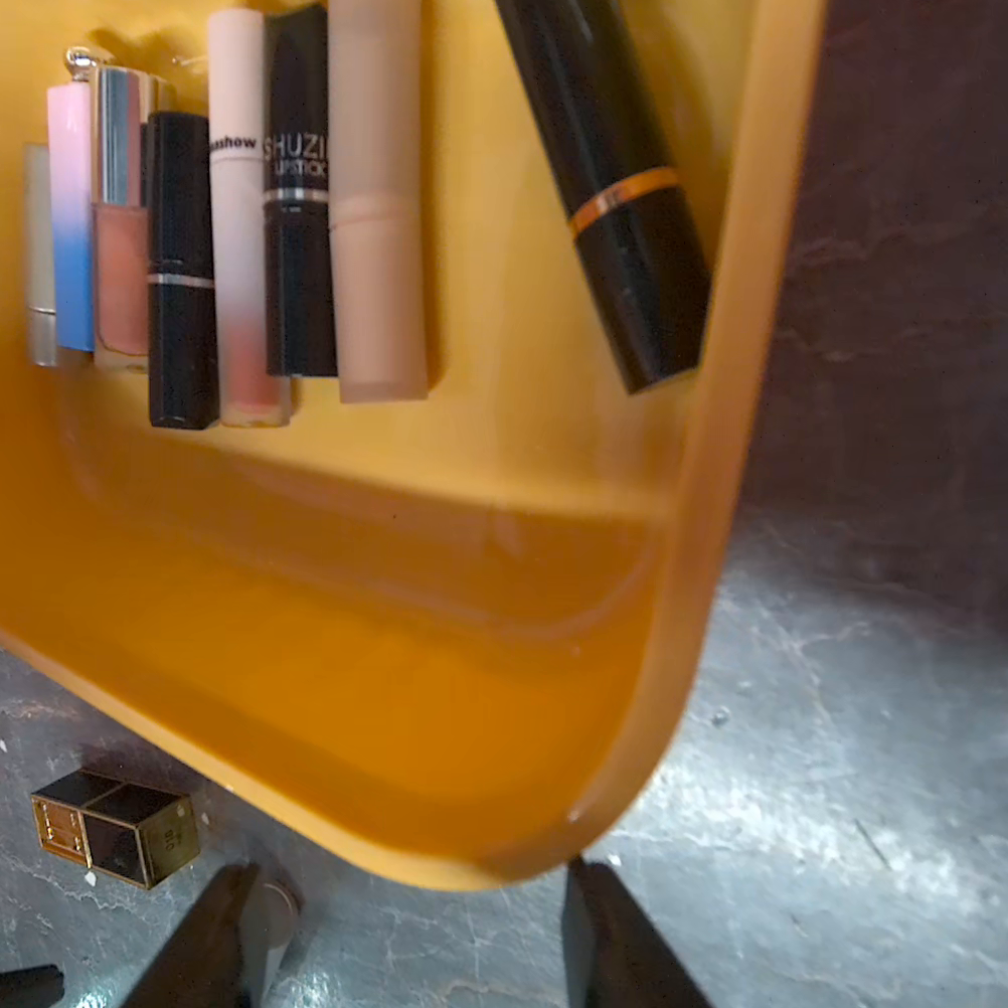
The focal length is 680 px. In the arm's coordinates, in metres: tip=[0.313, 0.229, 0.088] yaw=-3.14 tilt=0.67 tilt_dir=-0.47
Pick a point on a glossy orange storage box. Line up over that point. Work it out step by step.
Glossy orange storage box: at (395, 747)
Spot straight below the gripper: (449, 865)
Error right in the picture ≈ -0.026 m
Error up in the picture ≈ 0.000 m
Picture right, in the arm's axes = (cos(yaw), sin(yaw)) = (cos(-3.14), sin(-3.14)) = (-1.000, -0.002)
Picture up, in the arm's axes = (-sin(yaw), cos(yaw)) = (0.002, -1.000)
Move = error right * picture right + error up * picture up = -0.026 * (-1.000, -0.002) + 0.000 * (0.002, -1.000) = (0.026, 0.000) m
Target = tip + move = (0.313, 0.229) + (0.026, 0.000) = (0.339, 0.229) m
Distance to move = sqrt(0.026^2 + 0.000^2) = 0.026 m
Lined up before moving (within 0.02 m)? 0.026 >= 0.02, so no
